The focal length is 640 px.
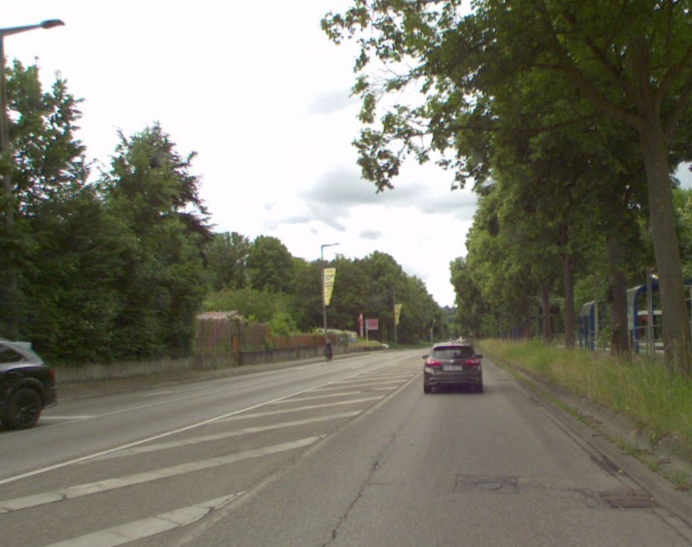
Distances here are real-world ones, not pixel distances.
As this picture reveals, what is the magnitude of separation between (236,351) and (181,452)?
3225cm

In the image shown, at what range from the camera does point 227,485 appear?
263 inches

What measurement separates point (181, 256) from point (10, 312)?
34.5 feet

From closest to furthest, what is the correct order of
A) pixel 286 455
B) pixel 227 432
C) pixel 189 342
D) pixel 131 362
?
pixel 286 455 < pixel 227 432 < pixel 131 362 < pixel 189 342

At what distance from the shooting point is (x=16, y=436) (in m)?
11.4

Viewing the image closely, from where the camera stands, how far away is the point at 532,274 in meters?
31.1

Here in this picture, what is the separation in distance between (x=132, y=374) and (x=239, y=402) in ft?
41.7

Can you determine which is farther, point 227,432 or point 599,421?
point 227,432

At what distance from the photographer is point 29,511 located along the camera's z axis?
595 cm

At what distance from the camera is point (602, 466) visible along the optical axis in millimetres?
7092

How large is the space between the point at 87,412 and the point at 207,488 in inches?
402

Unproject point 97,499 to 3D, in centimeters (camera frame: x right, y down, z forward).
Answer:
(-232, 215, 633)

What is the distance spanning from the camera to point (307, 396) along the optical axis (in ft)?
58.6

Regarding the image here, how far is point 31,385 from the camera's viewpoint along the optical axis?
13028 mm

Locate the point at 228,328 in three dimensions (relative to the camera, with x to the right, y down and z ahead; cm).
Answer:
(-678, 338, 3986)

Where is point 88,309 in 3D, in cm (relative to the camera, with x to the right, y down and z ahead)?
(-866, 137, 2368)

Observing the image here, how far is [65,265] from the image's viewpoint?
22.4 metres

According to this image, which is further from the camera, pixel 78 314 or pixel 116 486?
pixel 78 314

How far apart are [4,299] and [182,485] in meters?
16.0

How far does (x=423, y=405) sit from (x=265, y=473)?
26.3ft

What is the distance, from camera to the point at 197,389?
2243cm

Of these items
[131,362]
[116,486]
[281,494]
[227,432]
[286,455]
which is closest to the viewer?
[281,494]

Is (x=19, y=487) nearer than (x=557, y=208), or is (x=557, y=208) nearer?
(x=19, y=487)
